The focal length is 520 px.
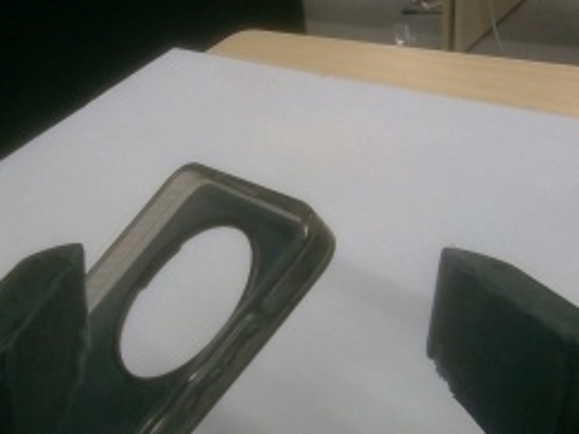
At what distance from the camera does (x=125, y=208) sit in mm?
346

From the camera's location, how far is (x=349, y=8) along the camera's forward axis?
2.26 meters

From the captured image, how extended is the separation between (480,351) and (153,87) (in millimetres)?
450

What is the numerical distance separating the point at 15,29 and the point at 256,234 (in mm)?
923

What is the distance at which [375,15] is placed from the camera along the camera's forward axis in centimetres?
213.7

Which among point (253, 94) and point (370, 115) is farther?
point (253, 94)

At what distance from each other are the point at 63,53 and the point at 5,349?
3.337 feet

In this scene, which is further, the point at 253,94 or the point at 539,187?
the point at 253,94

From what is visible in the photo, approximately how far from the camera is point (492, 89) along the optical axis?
41.0 cm

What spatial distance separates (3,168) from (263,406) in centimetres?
33.2

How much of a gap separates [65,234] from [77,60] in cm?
75.7

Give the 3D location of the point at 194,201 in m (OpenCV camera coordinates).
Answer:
(-0.030, -0.005, 0.158)

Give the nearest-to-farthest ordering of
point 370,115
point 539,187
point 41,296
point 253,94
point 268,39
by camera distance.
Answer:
point 41,296, point 539,187, point 370,115, point 253,94, point 268,39

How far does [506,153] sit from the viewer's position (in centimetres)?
32.1

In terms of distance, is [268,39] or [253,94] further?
[268,39]

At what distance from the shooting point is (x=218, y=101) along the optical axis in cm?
43.9

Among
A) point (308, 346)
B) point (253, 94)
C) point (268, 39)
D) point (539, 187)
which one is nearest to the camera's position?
point (308, 346)

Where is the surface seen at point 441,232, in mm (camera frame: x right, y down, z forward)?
(77, 8, 282)

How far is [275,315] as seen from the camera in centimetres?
11.2

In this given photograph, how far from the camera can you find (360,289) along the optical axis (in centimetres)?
26.1

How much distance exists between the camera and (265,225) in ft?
0.42

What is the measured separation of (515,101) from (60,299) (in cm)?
37.8

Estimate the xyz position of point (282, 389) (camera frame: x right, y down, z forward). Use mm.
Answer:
(-3, 75, 224)
